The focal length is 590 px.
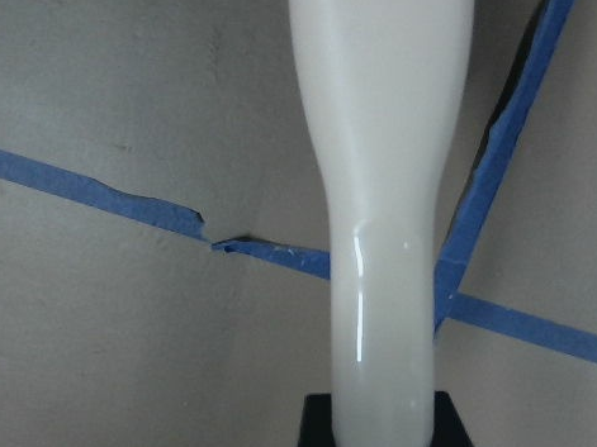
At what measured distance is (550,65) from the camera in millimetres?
168

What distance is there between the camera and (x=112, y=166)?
200mm

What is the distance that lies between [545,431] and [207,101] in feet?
0.55

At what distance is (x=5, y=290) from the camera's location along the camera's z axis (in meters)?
0.22

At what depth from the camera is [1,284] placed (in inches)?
8.71

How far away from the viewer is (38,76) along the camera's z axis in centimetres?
19.3

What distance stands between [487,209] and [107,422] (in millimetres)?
166

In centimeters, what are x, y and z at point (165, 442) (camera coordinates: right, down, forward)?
(-5.2, 8.6, 23.5)

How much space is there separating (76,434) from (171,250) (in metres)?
0.09

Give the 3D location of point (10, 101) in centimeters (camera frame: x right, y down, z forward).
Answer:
(-9.4, -4.0, 19.8)

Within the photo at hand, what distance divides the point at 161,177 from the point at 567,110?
0.13 metres

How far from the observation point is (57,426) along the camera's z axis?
0.785ft

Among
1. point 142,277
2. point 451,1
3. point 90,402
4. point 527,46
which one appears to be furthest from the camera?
point 90,402

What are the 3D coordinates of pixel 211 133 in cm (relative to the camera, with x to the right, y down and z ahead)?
(-2.8, -2.9, 19.1)

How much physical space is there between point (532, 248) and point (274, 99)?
0.317ft

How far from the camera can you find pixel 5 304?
224 mm

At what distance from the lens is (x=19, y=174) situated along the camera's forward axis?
8.10 inches

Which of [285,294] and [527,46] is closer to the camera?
[527,46]

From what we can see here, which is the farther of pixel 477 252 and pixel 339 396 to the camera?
pixel 477 252

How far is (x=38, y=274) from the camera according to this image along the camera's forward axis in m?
0.22

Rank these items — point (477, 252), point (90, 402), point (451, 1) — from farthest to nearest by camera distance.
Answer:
1. point (90, 402)
2. point (477, 252)
3. point (451, 1)

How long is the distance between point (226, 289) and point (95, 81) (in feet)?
0.27

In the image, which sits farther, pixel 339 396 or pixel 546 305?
pixel 546 305
